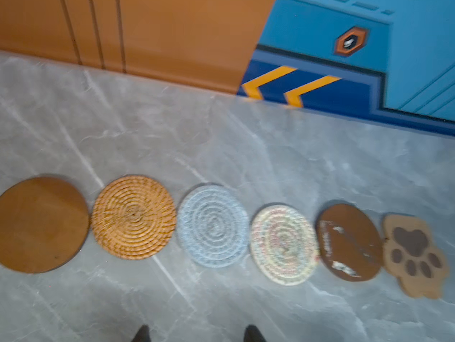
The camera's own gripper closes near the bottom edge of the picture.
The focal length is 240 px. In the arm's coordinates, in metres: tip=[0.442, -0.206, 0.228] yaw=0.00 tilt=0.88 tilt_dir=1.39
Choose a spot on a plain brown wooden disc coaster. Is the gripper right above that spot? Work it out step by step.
Plain brown wooden disc coaster: pixel (37, 219)
Spot straight below the gripper: (158, 321)
Error right in the picture ≈ -0.148 m
Error up in the picture ≈ 0.105 m
Picture right, in the arm's axes = (cos(yaw), sin(yaw)) = (cos(0.00), sin(0.00)) = (1.000, 0.000)
Picture up, in the arm's axes = (-sin(yaw), cos(yaw)) = (0.000, 1.000)
Move = error right * picture right + error up * picture up = -0.148 * (1.000, 0.000) + 0.105 * (0.000, 1.000) = (-0.148, 0.105) m
Target = tip + move = (0.442, -0.206) + (-0.148, 0.105) = (0.294, -0.101) m
Length of the move = sqrt((-0.148)^2 + 0.105^2) = 0.181 m
Lined up (within 0.02 m)? 0.181 >= 0.02, so no
